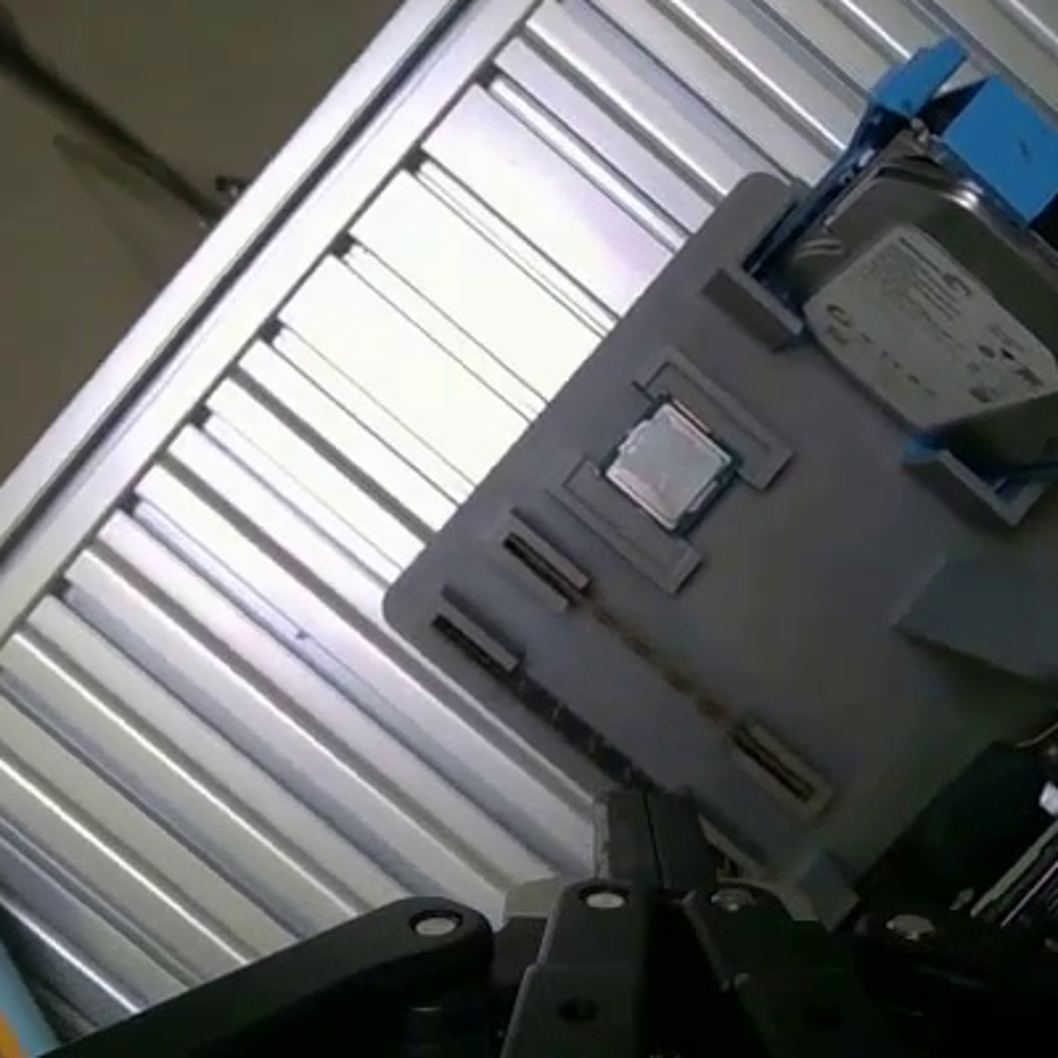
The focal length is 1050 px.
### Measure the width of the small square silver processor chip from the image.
3.6 cm

